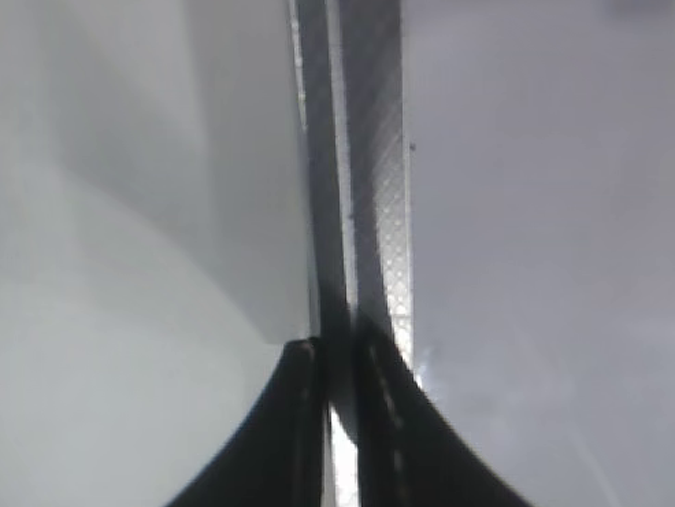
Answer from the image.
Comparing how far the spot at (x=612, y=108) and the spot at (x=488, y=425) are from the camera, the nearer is the spot at (x=612, y=108).
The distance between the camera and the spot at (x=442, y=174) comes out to 12.6 centimeters.
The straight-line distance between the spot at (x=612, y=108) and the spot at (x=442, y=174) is 3.4 centimeters.
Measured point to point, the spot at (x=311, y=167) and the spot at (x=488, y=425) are 7.7 centimeters apart.
